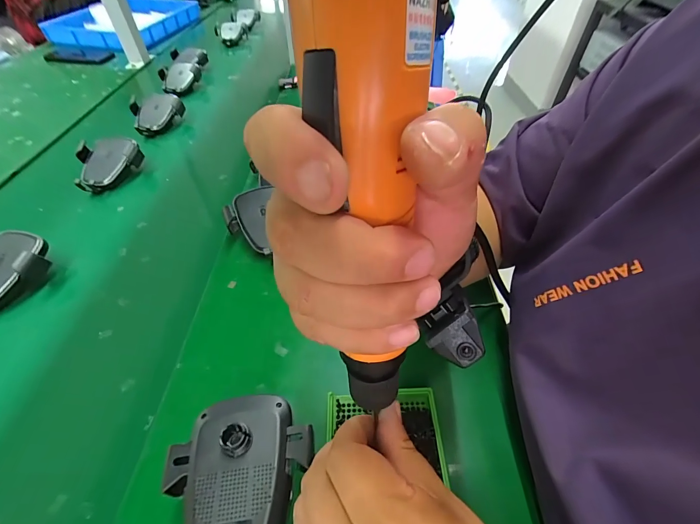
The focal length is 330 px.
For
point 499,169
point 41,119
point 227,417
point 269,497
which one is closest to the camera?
point 269,497

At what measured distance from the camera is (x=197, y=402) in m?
0.313

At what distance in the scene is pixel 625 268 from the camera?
0.197m

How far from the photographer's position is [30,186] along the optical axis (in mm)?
545

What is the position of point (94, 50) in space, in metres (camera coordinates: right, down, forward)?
(-0.689, -0.571, 0.908)

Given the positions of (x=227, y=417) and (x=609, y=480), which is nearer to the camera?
(x=609, y=480)

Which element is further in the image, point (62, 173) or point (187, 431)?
point (62, 173)

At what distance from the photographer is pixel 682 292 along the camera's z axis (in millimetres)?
169

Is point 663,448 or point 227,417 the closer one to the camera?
point 663,448

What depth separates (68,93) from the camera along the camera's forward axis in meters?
0.744

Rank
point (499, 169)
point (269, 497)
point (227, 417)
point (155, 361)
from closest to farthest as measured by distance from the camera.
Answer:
point (269, 497), point (227, 417), point (499, 169), point (155, 361)

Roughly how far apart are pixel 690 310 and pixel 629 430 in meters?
0.073

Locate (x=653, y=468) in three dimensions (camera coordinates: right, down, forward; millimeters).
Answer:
(154, 105, 166)

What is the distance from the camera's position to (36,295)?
413 millimetres

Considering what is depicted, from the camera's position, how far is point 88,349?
360 mm

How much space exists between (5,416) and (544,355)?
0.478 m

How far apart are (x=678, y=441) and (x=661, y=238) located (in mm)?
104

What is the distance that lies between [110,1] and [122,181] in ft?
1.713

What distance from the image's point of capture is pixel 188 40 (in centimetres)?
98.9

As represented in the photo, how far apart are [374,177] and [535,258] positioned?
220 millimetres

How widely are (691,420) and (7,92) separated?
115.6 cm

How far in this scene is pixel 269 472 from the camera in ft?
0.711

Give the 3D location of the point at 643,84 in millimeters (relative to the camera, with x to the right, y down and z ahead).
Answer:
(174, -105, 194)
